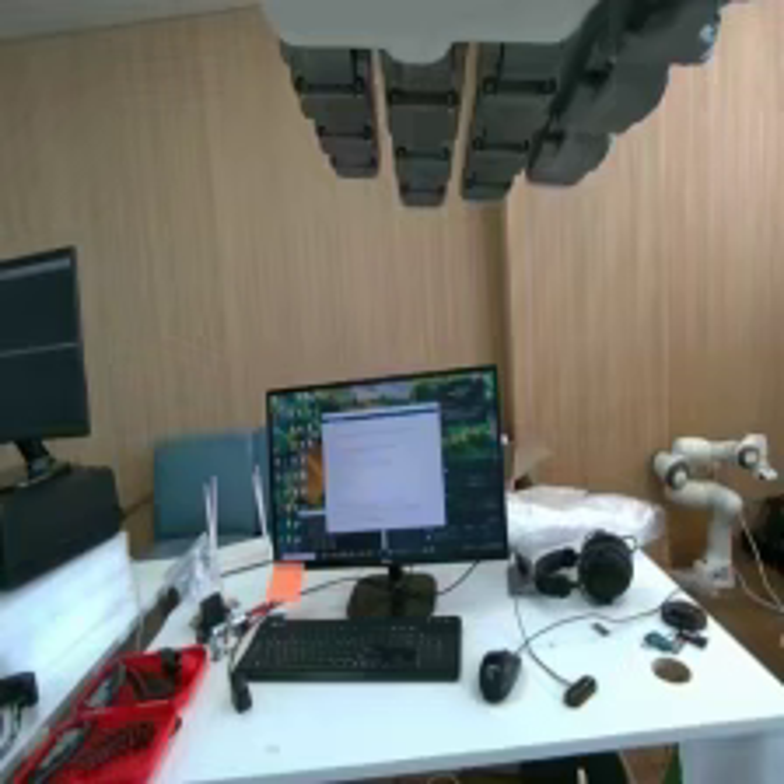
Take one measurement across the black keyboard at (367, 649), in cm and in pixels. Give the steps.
Physical span ≈ 43.3 cm
Edge pixels: (250, 649), (460, 649)
Span in the image = 460 - 250 = 210 px
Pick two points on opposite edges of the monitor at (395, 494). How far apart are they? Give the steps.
Physical span ≈ 53.0 cm
Edge pixels: (274, 501), (501, 488)
Span in the image = √((501 - 274)² + (501 - 488)²) = 227 px
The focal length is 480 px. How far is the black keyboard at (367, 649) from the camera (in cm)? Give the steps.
Distance = focal length · physical span / span in the image = 480 · 43.3 / 210 = 99.0 cm
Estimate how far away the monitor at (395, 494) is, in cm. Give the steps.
Distance = focal length · physical span / span in the image = 480 · 53.0 / 227 = 112.1 cm
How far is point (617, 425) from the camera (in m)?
2.66
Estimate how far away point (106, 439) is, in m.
2.93
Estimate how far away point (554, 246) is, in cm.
259.2
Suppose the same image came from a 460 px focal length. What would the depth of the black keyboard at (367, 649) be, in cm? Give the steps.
Distance = focal length · physical span / span in the image = 460 · 43.3 / 210 = 94.8 cm
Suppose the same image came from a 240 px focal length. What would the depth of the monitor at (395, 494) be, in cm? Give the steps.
Distance = focal length · physical span / span in the image = 240 · 53.0 / 227 = 56.0 cm
